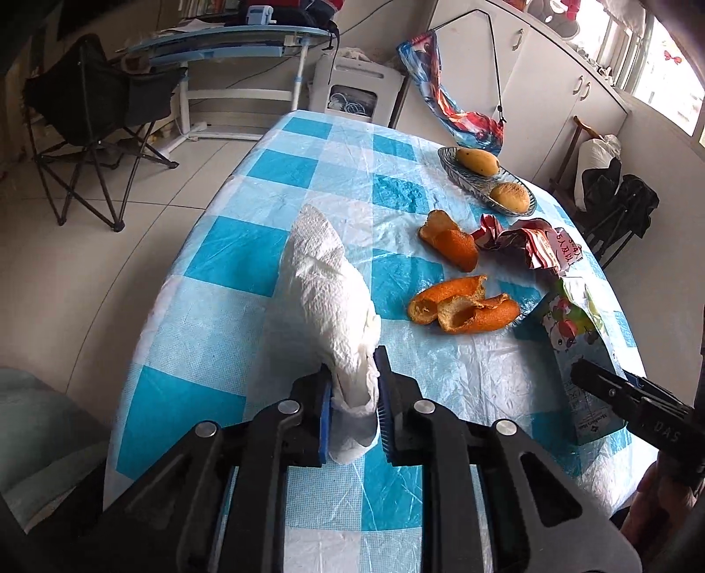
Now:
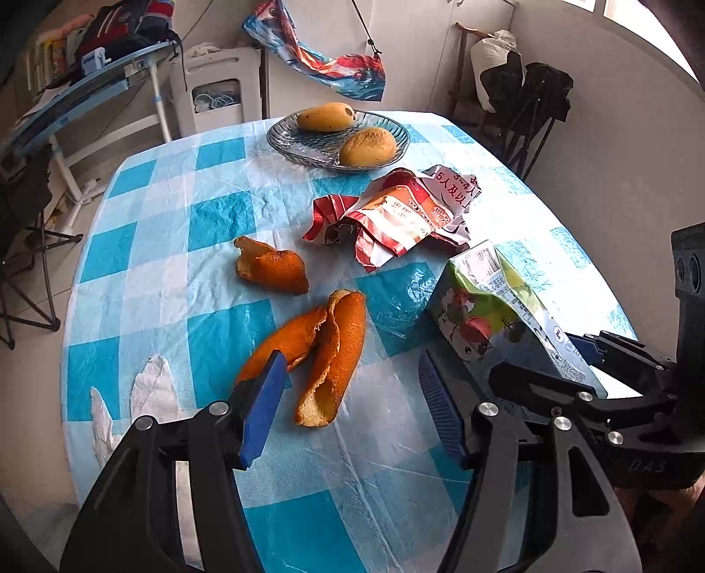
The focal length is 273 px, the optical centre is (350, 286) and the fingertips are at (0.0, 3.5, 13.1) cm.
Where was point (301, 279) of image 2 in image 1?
[474, 259]
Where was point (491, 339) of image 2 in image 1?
[576, 337]
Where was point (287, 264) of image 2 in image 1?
[469, 244]
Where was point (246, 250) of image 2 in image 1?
[431, 223]
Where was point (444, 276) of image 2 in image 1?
[550, 293]
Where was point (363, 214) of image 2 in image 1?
[529, 232]
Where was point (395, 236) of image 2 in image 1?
[543, 254]
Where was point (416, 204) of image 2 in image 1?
[550, 245]
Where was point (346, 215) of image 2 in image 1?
[509, 231]
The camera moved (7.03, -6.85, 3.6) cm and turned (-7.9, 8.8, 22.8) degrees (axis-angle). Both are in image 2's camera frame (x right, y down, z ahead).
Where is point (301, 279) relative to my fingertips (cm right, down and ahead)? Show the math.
Match in image 1: (474, 259)
Lens distortion: too large to triangulate
Estimated depth ~ 15.2 cm
Right of the camera = (x - centre x) * depth / focal length = (301 - 350) * 15.2 / 273 = -2.7 cm
Down from the camera = (y - centre y) * depth / focal length = (279 - 286) * 15.2 / 273 = -0.4 cm
Offset = (right, down, depth) - fingertips = (-2.7, -0.4, 15.2) - (0.0, 3.5, 13.1) = (-2.7, -3.9, 2.1) cm
Between the fingers? no
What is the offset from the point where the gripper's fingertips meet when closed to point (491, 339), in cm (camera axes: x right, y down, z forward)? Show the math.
Match in image 1: (576, 337)
Lens distortion: too large to triangulate
Estimated depth ~ 12.1 cm
Right of the camera ~ 7.1 cm
Down from the camera ~ 2.7 cm
Offset = (right, down, depth) - fingertips = (7.1, 2.7, 12.1) - (0.0, 3.5, 13.1) = (7.1, -0.8, -1.0) cm
Between the fingers? no
